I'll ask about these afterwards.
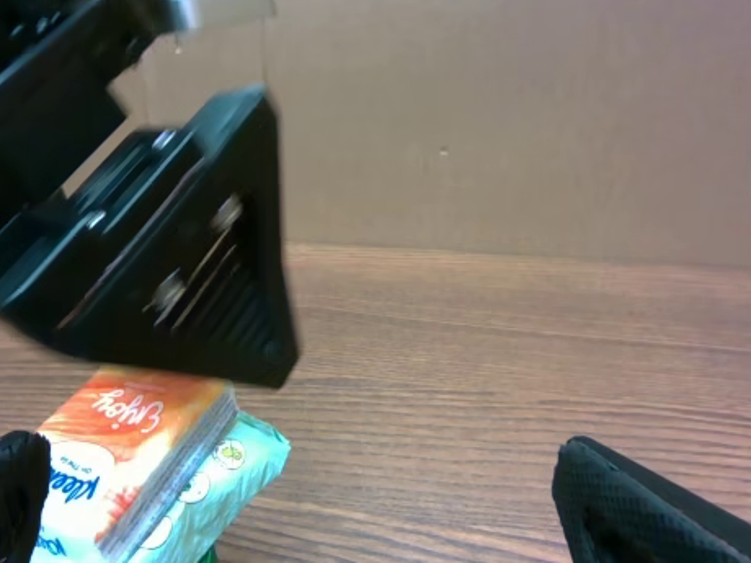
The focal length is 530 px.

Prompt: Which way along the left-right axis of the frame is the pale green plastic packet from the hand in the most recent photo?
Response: left

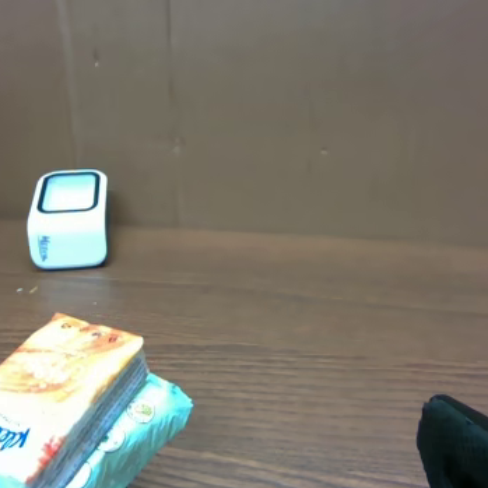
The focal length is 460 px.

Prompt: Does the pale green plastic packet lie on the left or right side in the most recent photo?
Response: left

